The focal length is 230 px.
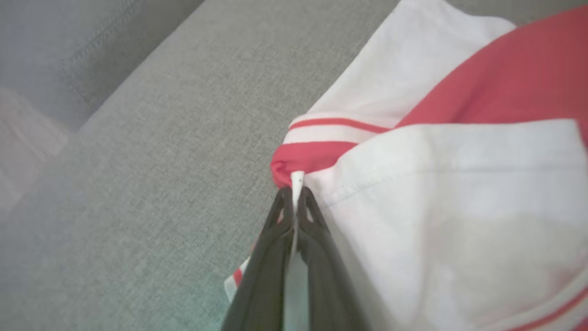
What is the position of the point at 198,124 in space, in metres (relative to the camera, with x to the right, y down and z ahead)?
(-0.064, -0.034, 0.149)

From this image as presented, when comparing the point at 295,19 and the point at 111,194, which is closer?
the point at 111,194

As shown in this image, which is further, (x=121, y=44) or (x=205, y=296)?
(x=121, y=44)

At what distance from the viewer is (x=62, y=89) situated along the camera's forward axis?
262 mm

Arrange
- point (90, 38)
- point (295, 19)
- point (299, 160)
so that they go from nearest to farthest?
point (299, 160), point (295, 19), point (90, 38)

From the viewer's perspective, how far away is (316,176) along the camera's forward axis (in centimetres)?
10.8

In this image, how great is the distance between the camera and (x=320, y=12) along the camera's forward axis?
0.168 metres

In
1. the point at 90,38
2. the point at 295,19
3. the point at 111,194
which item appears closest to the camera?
the point at 111,194

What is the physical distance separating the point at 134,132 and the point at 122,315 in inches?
4.53

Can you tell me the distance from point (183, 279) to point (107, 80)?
297 mm

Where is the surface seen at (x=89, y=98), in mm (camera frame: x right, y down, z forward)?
(-263, -99, 275)

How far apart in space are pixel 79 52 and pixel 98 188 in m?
0.226

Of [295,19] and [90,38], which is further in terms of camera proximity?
[90,38]

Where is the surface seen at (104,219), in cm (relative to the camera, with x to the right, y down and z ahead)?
(-11.9, 2.8, 13.6)

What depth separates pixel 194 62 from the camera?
0.560ft

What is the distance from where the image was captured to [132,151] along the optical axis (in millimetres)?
151

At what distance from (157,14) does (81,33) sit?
0.094 metres

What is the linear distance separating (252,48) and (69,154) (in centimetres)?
16.0

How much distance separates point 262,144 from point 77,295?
13.9 centimetres

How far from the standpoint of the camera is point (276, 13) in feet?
0.575

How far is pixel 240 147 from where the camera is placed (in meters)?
0.138

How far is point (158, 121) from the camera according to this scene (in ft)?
0.511

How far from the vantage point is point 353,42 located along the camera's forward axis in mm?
154
